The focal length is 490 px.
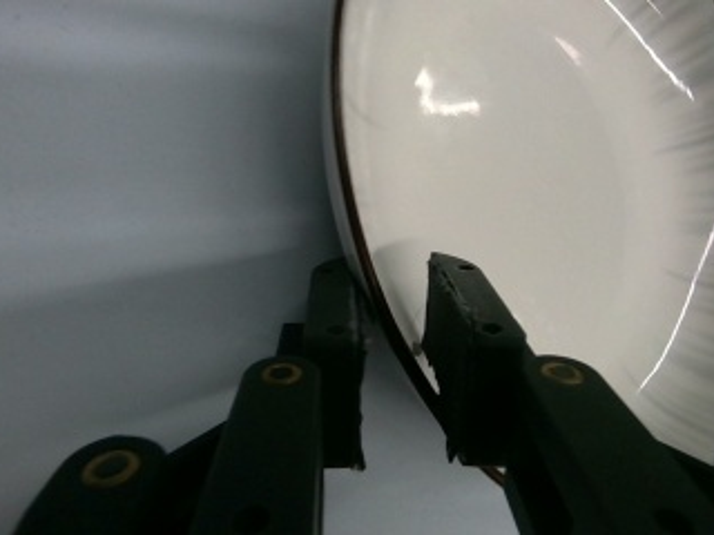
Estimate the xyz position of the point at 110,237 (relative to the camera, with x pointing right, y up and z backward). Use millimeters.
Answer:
(-51, 6, -98)

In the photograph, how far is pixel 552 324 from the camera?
0.168 m

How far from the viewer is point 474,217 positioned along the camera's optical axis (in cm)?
15.4

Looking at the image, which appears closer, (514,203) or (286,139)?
(286,139)

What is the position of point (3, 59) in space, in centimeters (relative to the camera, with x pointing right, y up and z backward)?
(-7.1, 4.2, -9.5)

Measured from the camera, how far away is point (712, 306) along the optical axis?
189mm

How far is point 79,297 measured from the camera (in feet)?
0.306

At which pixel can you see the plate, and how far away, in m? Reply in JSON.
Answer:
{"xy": [547, 201], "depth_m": 0.177}

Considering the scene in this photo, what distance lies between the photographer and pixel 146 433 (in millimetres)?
94

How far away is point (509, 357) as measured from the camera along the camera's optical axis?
0.237ft

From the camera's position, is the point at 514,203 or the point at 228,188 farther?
the point at 514,203

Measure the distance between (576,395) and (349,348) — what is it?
0.104ft

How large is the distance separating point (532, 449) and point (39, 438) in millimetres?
83

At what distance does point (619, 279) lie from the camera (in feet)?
0.627

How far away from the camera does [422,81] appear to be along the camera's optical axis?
0.483 feet

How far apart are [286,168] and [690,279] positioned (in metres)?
0.168

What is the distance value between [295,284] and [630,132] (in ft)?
0.552

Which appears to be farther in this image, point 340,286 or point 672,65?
point 672,65
